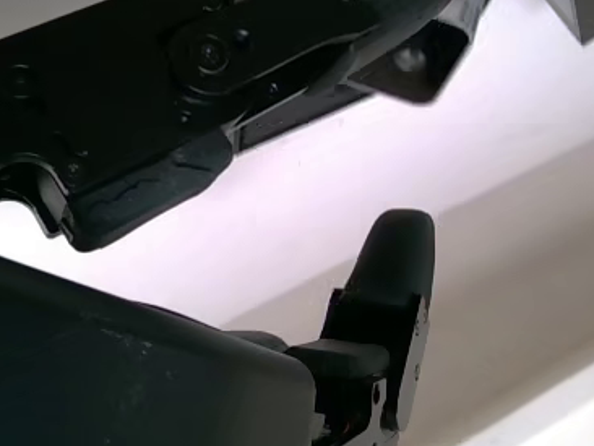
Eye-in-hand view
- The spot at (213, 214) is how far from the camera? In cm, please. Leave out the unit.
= 38.9
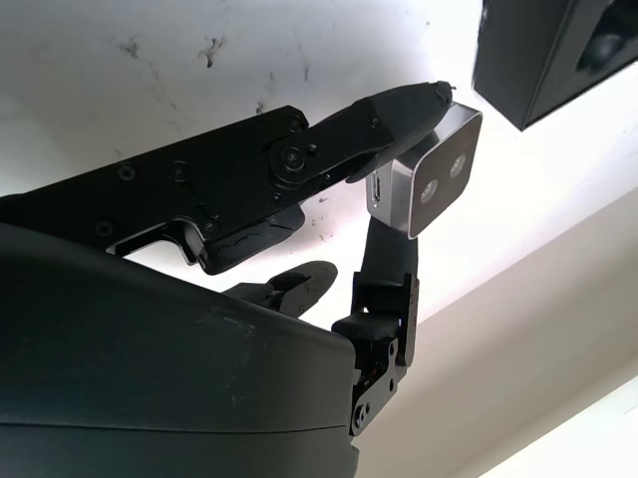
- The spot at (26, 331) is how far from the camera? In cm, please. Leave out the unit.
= 4.4
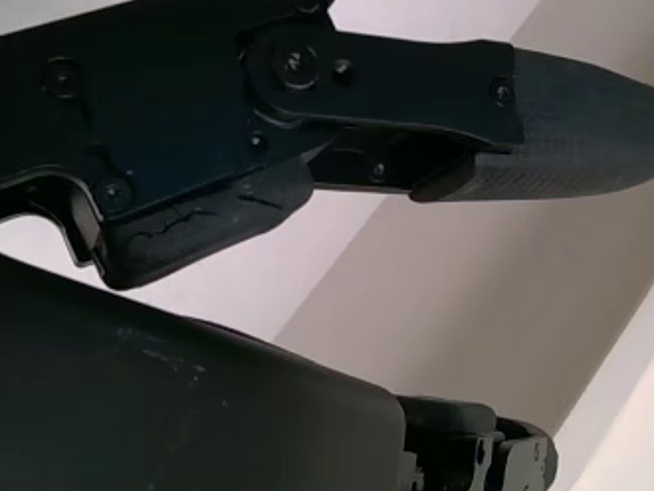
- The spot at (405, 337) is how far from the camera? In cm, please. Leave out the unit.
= 103.0
